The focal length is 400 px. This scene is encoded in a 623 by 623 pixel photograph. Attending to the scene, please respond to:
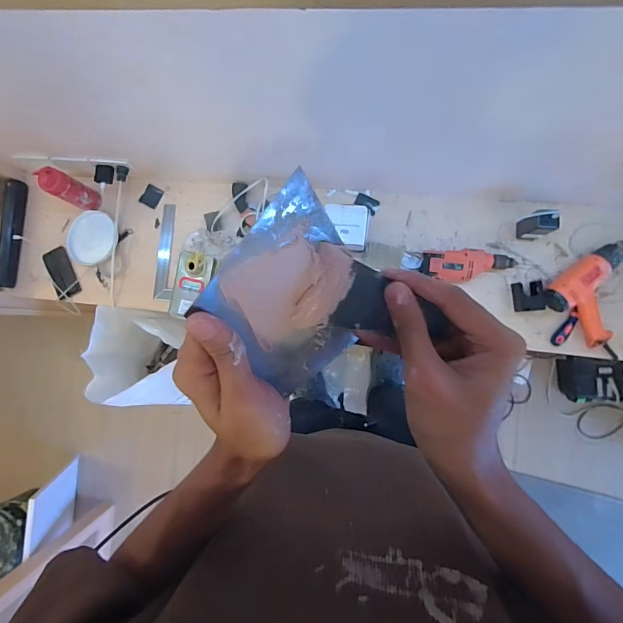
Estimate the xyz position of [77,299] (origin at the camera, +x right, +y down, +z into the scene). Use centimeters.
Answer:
(-75.6, -4.1, 124.8)

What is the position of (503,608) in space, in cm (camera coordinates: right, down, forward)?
(11.7, 18.2, 27.1)

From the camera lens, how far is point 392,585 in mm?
298

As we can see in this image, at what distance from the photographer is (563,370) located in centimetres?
189.7

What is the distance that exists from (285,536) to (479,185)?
106.2cm

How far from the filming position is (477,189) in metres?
1.13

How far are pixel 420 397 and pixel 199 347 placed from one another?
0.431 feet

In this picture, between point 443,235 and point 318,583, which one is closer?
point 318,583

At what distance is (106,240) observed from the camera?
1.21m

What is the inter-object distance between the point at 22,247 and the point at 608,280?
5.744 ft

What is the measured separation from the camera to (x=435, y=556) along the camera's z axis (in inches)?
12.09

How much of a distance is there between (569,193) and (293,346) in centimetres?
113.3

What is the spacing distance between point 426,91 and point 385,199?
294 mm

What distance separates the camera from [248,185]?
1.17m

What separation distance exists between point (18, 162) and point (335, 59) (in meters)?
1.02

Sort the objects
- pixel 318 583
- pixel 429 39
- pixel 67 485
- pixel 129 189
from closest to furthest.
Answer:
1. pixel 318 583
2. pixel 429 39
3. pixel 129 189
4. pixel 67 485

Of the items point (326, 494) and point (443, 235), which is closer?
point (326, 494)

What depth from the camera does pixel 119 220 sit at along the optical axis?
1.21 meters

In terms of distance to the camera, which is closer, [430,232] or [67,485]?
[430,232]

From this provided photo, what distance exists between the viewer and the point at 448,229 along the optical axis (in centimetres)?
117.9

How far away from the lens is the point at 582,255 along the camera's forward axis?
1154mm

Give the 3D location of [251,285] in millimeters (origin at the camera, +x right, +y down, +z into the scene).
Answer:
(-35, -15, 229)

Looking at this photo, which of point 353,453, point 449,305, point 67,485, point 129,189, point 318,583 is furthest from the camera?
point 67,485
